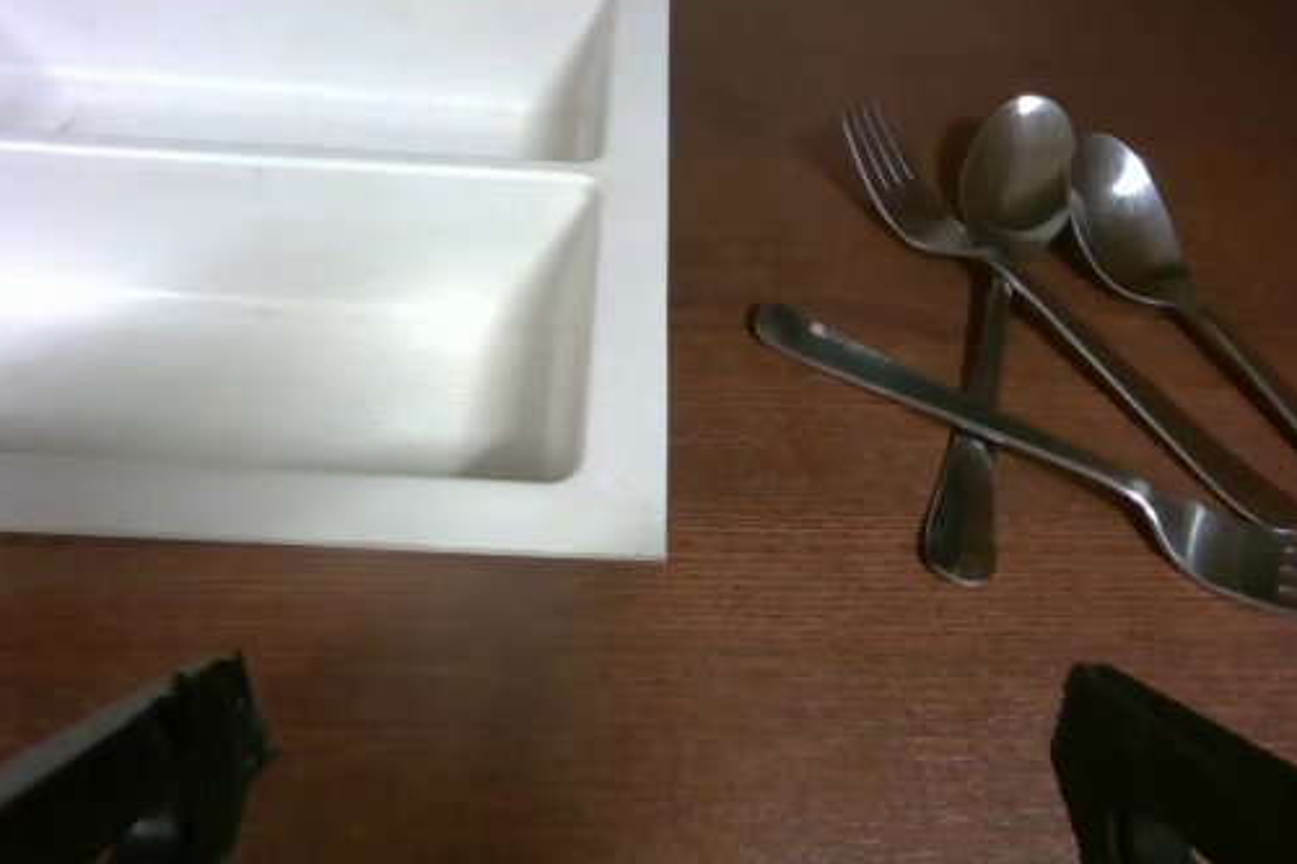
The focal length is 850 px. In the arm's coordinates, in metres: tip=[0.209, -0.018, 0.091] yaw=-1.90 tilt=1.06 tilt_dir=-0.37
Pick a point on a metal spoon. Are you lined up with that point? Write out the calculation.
Metal spoon: at (1119, 216)
Where the gripper would land if it went straight down: (611, 843)
Gap right in the picture ≈ 0.165 m
Gap up in the picture ≈ 0.188 m
Picture right, in the arm's axes = (cos(yaw), sin(yaw)) = (cos(-1.90), sin(-1.90)) = (-0.323, -0.946)
Picture up, in the arm's axes = (-sin(yaw), cos(yaw)) = (0.946, -0.323)
Move = gap right · picture right + gap up · picture up = 0.165 · (-0.323, -0.946) + 0.188 · (0.946, -0.323) = (0.125, -0.217) m
Goal = tip + move = (0.209, -0.018) + (0.125, -0.217) = (0.334, -0.235) m
Distance to move = √(0.125² + (-0.217)²) = 0.250 m
Lined up (within 0.02 m)? 0.250 ≥ 0.02, so no
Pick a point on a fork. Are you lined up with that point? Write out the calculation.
Fork: at (906, 203)
Where the gripper would land if it went straight down: (611, 843)
Gap right in the picture ≈ 0.100 m
Gap up in the picture ≈ 0.206 m
Picture right, in the arm's axes = (cos(yaw), sin(yaw)) = (cos(-1.90), sin(-1.90)) = (-0.323, -0.946)
Picture up, in the arm's axes = (-sin(yaw), cos(yaw)) = (0.946, -0.323)
Move = gap right · picture right + gap up · picture up = 0.100 · (-0.323, -0.946) + 0.206 · (0.946, -0.323) = (0.163, -0.161) m
Goal = tip + move = (0.209, -0.018) + (0.163, -0.161) = (0.372, -0.179) m
Distance to move = √(0.163² + (-0.161)²) = 0.229 m
Lined up (within 0.02 m)? 0.229 ≥ 0.02, so no
